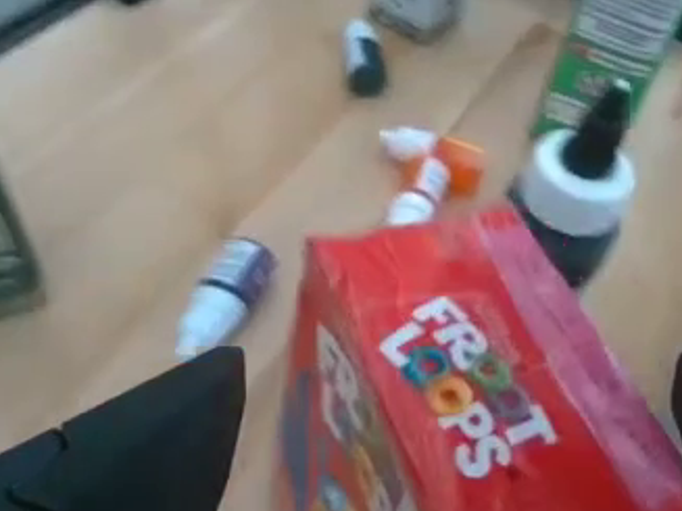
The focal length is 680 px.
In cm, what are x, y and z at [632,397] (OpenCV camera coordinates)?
(4.6, 2.2, 10.1)

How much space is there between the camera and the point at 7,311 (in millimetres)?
241

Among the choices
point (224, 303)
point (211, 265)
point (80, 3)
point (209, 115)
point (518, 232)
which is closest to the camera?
point (518, 232)

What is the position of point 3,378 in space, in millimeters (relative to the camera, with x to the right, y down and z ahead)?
(-109, 40, 230)

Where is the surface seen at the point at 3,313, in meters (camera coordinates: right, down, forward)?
(-0.114, 0.020, 0.242)

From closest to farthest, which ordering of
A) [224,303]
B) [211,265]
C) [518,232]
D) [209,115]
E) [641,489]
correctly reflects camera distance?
[641,489], [518,232], [224,303], [211,265], [209,115]

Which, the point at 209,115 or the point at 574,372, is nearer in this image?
the point at 574,372

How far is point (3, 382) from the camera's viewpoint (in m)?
0.229

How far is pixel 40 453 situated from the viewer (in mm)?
72

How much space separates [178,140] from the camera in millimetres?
306

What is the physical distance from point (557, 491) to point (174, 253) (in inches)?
7.96

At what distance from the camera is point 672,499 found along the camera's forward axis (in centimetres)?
9.1

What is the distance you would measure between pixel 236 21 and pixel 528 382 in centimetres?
31.3

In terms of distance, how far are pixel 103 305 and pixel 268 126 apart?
114mm

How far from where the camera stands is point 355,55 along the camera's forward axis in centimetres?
33.2

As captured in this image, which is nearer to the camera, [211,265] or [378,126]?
[211,265]

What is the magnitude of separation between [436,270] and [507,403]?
0.026 metres

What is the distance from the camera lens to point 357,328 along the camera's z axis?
10.6 centimetres

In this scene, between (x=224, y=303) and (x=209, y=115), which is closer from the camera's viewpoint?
(x=224, y=303)

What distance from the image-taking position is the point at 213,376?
0.317ft

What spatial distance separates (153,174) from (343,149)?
0.083 metres

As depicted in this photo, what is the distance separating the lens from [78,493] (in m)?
0.066

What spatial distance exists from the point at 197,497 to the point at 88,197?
213 millimetres
